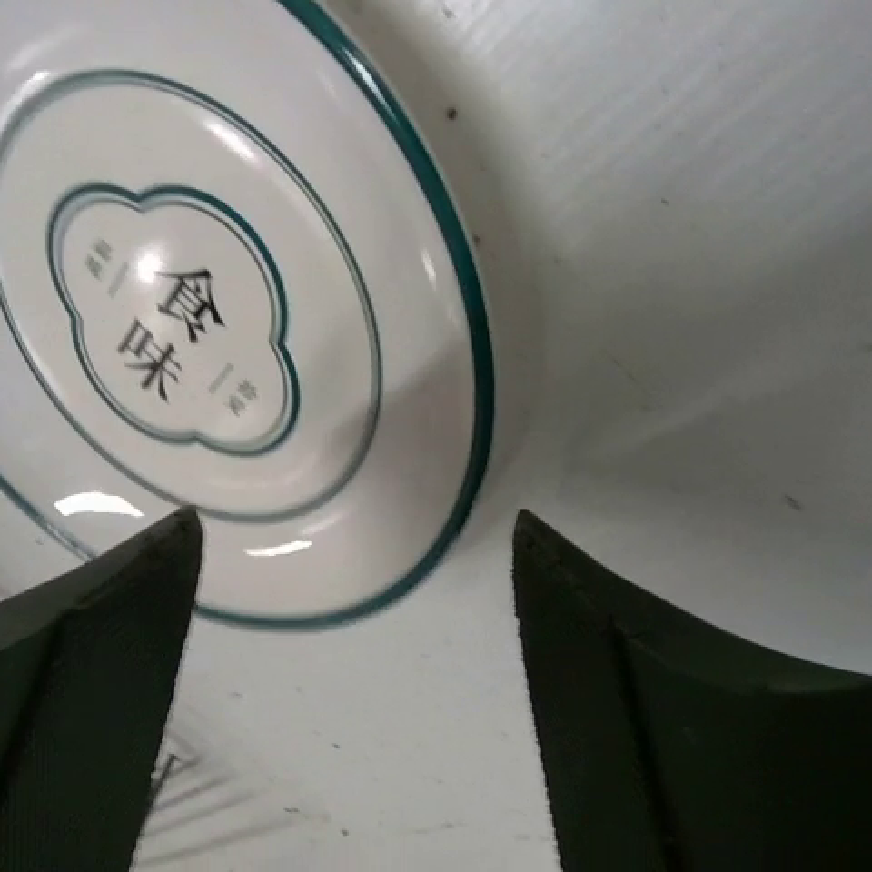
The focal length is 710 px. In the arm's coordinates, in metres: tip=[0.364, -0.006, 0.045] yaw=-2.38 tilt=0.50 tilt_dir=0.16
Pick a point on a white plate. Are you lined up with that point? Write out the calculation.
White plate: at (157, 235)
Where the gripper would land: (410, 452)
Error right in the picture ≈ -0.065 m
Error up in the picture ≈ 0.044 m
Picture right, in the arm's axes = (cos(yaw), sin(yaw)) = (cos(-2.38), sin(-2.38)) = (-0.724, -0.690)
Picture up, in the arm's axes = (-sin(yaw), cos(yaw)) = (0.690, -0.724)
Move = error right × picture right + error up × picture up = -0.065 × (-0.724, -0.690) + 0.044 × (0.690, -0.724) = (0.077, 0.013) m
New position = tip + move = (0.364, -0.006) + (0.077, 0.013) = (0.441, 0.007) m
Distance to move = √(0.077² + 0.013²) = 0.078 m
Lined up (within 0.02 m)? 0.078 ≥ 0.02, so no
